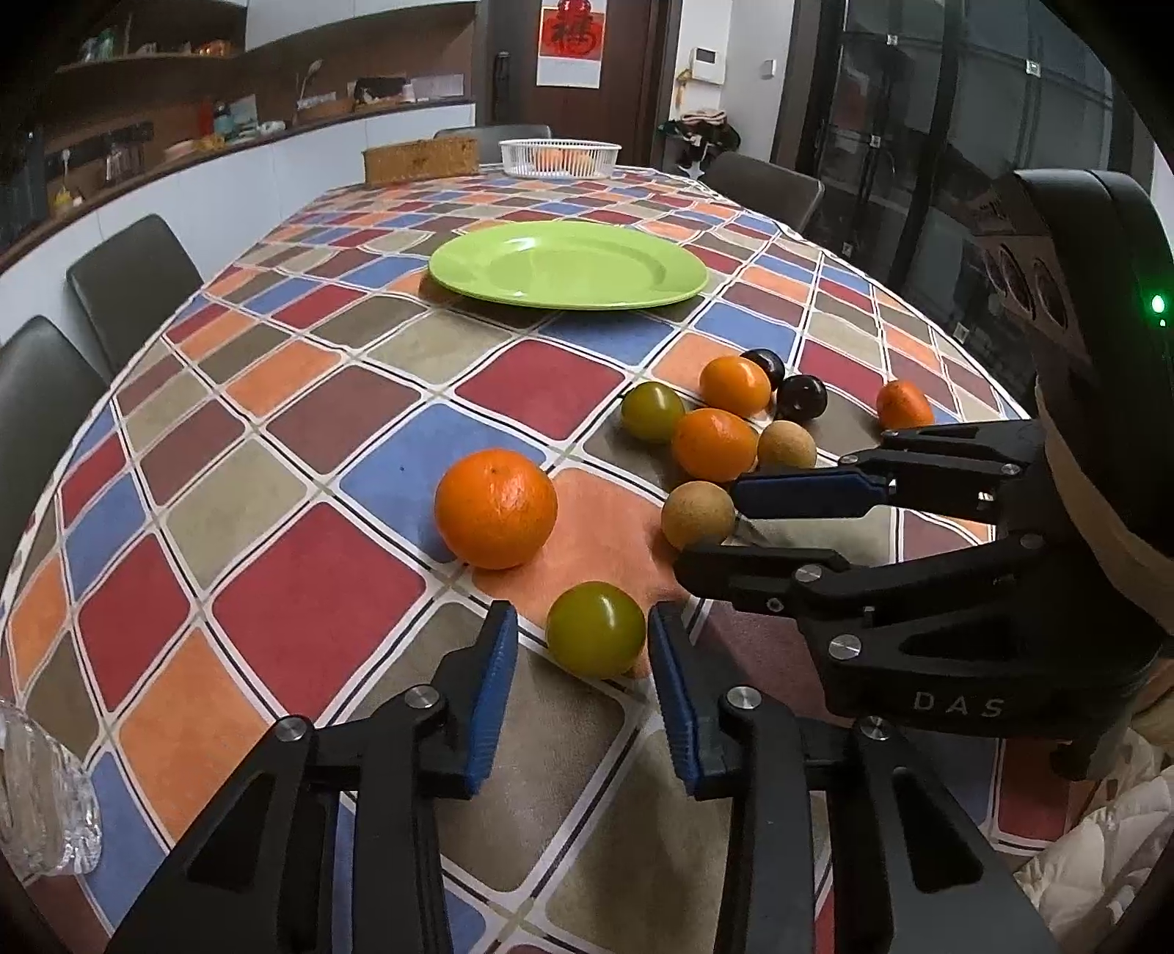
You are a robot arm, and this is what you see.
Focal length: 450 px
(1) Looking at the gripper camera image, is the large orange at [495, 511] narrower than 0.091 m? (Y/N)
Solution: Y
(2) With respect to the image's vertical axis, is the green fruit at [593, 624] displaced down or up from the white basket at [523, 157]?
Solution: Down
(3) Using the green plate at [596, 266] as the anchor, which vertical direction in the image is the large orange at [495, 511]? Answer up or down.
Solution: Down
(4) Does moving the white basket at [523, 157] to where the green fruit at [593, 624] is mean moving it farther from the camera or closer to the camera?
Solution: Closer
